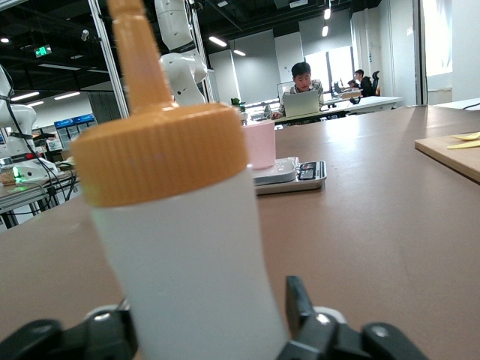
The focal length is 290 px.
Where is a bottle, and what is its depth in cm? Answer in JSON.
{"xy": [167, 184], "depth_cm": 7.0}
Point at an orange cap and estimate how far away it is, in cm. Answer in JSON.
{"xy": [170, 150], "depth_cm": 7.0}
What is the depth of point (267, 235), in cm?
36.2
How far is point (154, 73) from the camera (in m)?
0.081
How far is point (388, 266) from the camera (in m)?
0.255
